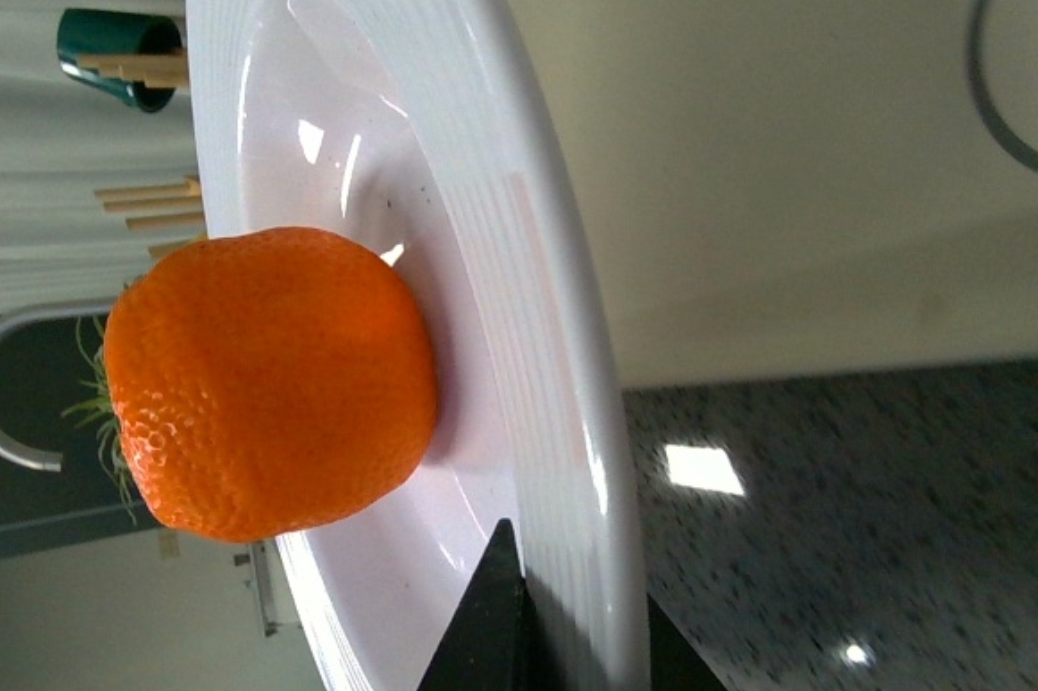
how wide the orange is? ~6.4 cm
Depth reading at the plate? ~15.3 cm
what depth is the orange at ~13.3 cm
